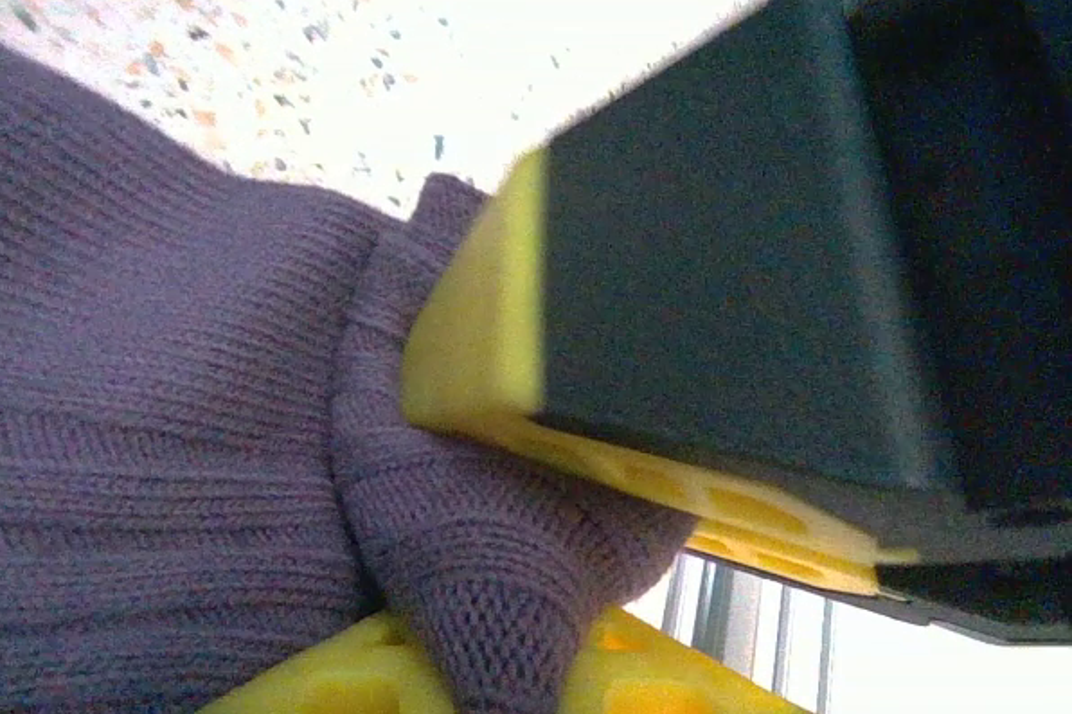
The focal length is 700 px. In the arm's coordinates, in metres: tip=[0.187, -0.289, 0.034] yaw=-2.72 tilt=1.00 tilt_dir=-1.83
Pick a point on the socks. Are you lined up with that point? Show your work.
Socks: pixel (139, 504)
Spot straight below the gripper: (395, 635)
Error right in the picture: about -0.041 m
Error up in the picture: about 0.018 m
Picture right, in the arm's axes = (cos(yaw), sin(yaw)) = (cos(-2.72), sin(-2.72)) = (-0.912, -0.409)
Picture up, in the arm's axes = (-sin(yaw), cos(yaw)) = (0.409, -0.912)
Move = error right * picture right + error up * picture up = -0.041 * (-0.912, -0.409) + 0.018 * (0.409, -0.912) = (0.045, 0.000) m
New position = tip + move = (0.187, -0.289) + (0.045, 0.000) = (0.232, -0.289) m
Length of the move = sqrt(0.045^2 + 0.000^2) = 0.045 m
Lined up (within 0.02 m)? 0.045 >= 0.02, so no
